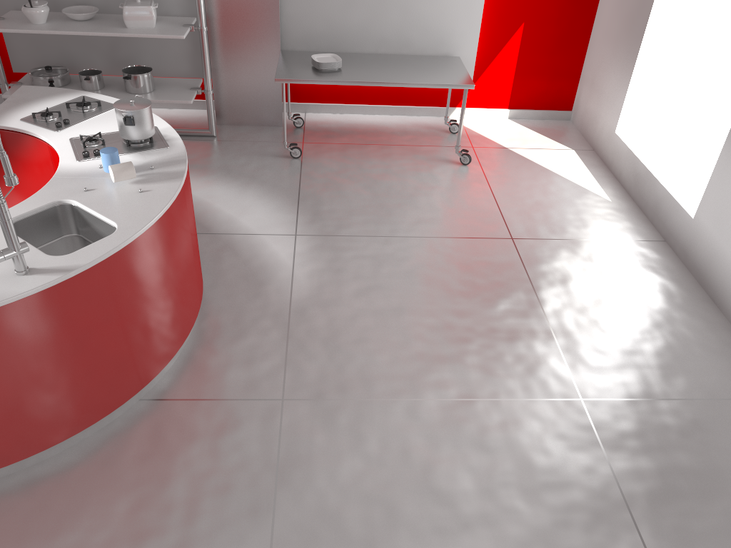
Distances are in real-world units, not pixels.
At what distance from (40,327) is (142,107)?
4.36 feet

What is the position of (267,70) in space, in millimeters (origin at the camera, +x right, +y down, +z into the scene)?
(-849, -1762, 5473)

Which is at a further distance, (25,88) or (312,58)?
(312,58)

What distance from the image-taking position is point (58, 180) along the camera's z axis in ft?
9.72

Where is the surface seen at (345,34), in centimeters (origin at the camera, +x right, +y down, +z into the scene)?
(-17, -204, 539)

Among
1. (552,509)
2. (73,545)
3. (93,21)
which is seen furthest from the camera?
(93,21)

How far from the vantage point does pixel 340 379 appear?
3.23 metres

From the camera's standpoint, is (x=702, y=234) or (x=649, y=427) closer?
(x=649, y=427)

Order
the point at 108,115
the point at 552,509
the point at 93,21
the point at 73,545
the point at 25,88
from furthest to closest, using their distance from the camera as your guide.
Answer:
the point at 93,21 > the point at 25,88 > the point at 108,115 > the point at 552,509 > the point at 73,545

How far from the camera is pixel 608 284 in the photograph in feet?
13.2

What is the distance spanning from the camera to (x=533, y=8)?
563 cm

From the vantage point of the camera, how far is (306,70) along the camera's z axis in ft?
16.4

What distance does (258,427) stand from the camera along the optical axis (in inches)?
116

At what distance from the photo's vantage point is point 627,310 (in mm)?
3814

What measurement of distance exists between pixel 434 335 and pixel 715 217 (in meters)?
1.94

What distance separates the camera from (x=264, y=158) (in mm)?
5232

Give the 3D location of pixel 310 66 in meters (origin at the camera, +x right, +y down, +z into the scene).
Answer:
(-0.44, -1.67, 5.09)

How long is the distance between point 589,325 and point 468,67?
2898mm

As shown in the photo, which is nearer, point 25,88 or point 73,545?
point 73,545

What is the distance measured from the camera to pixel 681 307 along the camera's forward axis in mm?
3857

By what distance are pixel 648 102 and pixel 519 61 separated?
50.9 inches

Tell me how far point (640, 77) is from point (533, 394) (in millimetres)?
3123

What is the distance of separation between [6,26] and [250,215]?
93.4 inches
